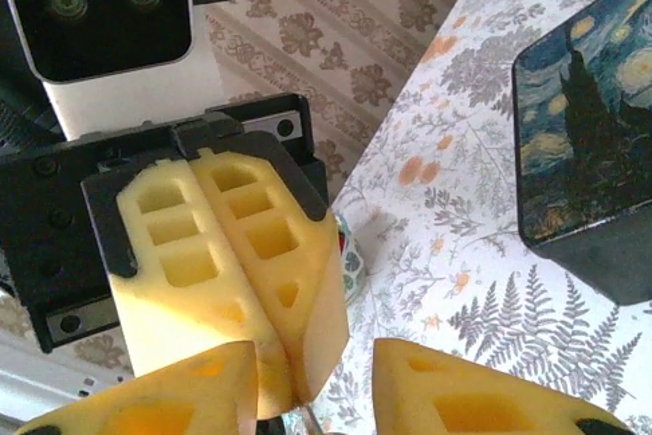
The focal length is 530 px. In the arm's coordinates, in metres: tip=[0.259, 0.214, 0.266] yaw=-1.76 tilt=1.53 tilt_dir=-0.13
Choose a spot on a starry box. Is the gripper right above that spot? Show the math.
Starry box: pixel (624, 91)
Going straight down, the gripper lands at: (315, 364)
Gap right in the picture ≈ 0.086 m
Gap up in the picture ≈ 0.211 m
Picture right, in the arm's axes = (cos(yaw), sin(yaw)) = (cos(-1.76), sin(-1.76)) = (-0.188, -0.982)
Picture up, in the arm's axes = (-sin(yaw), cos(yaw)) = (0.982, -0.188)
Move = gap right × picture right + gap up × picture up = 0.086 × (-0.188, -0.982) + 0.211 × (0.982, -0.188) = (0.191, -0.124) m
New position = tip + move = (0.259, 0.214) + (0.191, -0.124) = (0.450, 0.090) m
Length of the move = √(0.191² + (-0.124)²) = 0.228 m
Lined up (within 0.02 m)? 0.228 ≥ 0.02, so no
